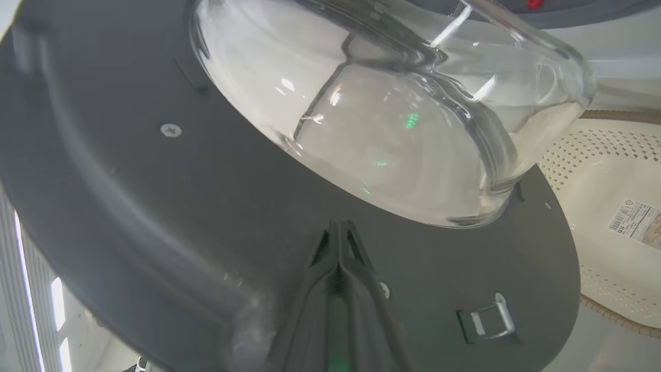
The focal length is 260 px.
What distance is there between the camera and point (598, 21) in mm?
220

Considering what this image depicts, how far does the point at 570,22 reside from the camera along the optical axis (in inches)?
9.19

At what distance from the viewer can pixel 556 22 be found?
239 mm
